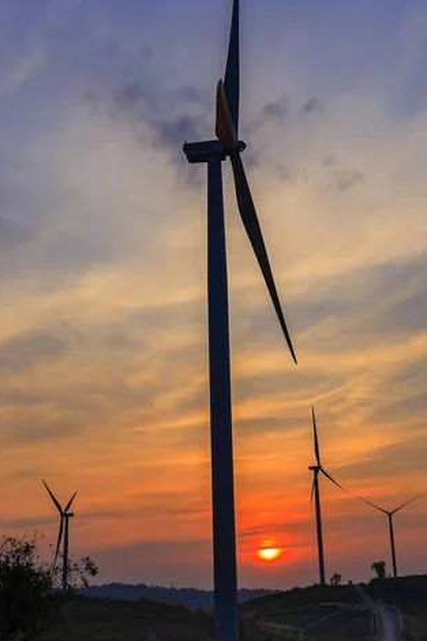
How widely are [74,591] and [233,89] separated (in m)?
30.3

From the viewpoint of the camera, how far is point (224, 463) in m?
36.9

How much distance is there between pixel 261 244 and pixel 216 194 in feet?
19.1

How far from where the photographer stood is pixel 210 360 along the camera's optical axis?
38512 mm

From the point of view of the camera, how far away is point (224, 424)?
122ft

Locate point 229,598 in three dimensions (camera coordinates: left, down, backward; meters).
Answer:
(-0.70, 11.72, -36.18)

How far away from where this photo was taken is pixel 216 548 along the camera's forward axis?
36444mm

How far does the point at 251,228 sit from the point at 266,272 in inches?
105

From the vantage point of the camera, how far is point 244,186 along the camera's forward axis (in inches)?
1860

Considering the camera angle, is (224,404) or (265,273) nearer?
(224,404)

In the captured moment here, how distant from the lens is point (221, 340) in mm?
38626

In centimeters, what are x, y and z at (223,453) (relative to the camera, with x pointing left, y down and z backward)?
(-42, 573, -3694)

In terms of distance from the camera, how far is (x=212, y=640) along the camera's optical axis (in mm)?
67583

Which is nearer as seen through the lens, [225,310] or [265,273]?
[225,310]

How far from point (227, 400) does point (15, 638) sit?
15.4m

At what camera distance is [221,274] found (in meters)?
40.2

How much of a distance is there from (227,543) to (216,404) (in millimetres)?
5919

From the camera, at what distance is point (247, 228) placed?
48.6m

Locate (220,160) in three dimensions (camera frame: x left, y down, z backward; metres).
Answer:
(-0.37, -8.50, -45.44)

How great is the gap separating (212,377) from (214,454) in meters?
3.43
